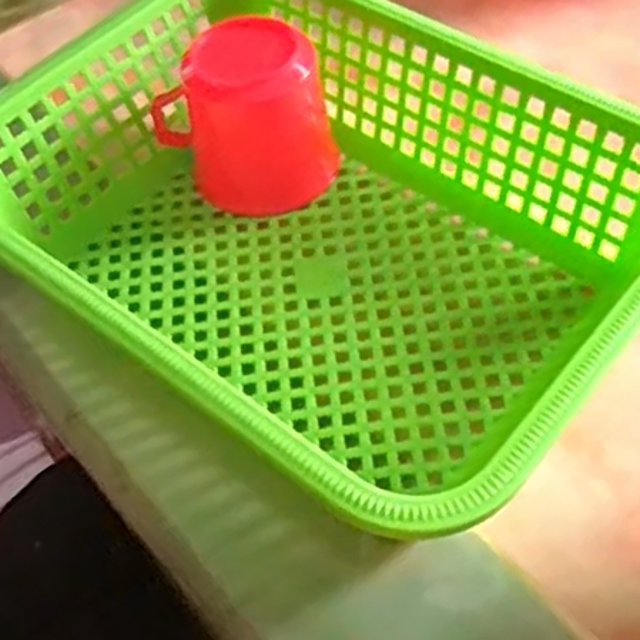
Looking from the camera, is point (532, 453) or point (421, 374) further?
point (421, 374)

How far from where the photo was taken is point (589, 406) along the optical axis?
0.41 metres

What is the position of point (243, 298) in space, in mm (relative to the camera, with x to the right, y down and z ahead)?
(-37, -10, 461)

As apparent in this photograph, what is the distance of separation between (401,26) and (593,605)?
272mm

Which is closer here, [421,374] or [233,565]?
[233,565]

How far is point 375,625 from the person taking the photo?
0.36 m

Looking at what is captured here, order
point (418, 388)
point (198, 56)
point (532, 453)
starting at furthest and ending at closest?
point (198, 56) > point (418, 388) > point (532, 453)

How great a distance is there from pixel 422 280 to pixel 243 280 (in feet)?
0.29

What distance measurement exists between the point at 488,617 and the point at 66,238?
0.28 metres

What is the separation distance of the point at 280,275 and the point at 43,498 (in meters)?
0.17

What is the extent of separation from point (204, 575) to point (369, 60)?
26.0 cm

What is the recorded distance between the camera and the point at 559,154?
43.1 centimetres

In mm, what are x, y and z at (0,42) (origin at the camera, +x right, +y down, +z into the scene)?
(-209, -182, 625)

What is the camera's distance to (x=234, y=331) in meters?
0.45

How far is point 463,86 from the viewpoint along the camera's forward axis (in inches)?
17.62

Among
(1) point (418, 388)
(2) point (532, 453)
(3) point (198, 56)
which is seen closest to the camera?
(2) point (532, 453)

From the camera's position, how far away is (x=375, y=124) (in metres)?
0.50

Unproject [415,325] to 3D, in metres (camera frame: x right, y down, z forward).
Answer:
(0.044, 0.003, 0.440)

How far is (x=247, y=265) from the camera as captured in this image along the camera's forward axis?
471 millimetres

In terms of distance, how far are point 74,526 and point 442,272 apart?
0.23 m

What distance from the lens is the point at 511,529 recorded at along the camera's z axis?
387 millimetres

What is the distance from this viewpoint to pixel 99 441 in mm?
425

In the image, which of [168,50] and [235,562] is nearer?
[235,562]
